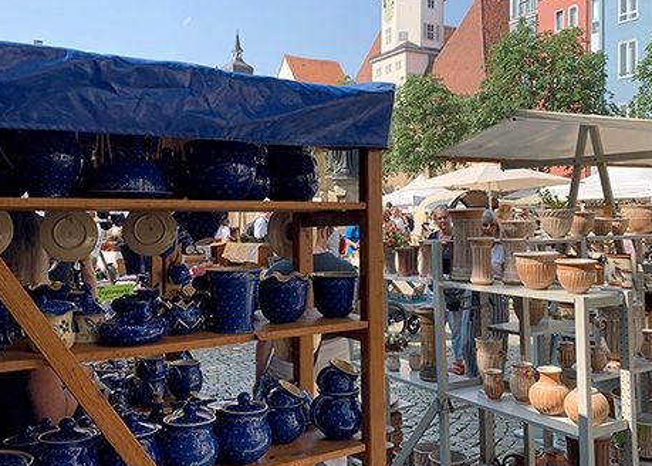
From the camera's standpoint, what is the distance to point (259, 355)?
3.57 metres

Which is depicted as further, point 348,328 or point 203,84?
point 348,328

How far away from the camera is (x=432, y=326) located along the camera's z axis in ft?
14.4

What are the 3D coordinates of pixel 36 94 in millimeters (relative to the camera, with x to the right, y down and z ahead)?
(-795, -380, 1837)

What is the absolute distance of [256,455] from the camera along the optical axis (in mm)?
2391

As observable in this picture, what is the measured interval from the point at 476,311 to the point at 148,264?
7.35ft

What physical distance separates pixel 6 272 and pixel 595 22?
32.0 m

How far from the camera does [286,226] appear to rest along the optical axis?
3.20 m

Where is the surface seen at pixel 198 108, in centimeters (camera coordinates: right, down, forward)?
(-40, -39, 209)

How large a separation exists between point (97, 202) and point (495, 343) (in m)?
2.74

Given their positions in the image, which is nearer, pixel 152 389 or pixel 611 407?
pixel 152 389

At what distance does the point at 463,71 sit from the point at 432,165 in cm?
2086

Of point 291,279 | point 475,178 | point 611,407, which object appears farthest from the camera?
point 475,178

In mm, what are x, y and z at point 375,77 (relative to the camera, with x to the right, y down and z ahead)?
(3955, -12379, 53008)

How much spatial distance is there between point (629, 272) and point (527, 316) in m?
1.04

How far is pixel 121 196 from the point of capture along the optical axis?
7.12 feet

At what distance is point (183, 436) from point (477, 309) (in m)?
2.72

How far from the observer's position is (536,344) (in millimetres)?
4992

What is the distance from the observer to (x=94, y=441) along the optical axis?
2156mm

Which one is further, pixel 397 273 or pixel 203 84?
pixel 397 273

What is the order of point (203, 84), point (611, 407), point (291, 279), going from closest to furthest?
point (203, 84) < point (291, 279) < point (611, 407)

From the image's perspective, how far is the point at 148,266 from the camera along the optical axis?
4.60 meters

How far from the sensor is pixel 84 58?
1895mm
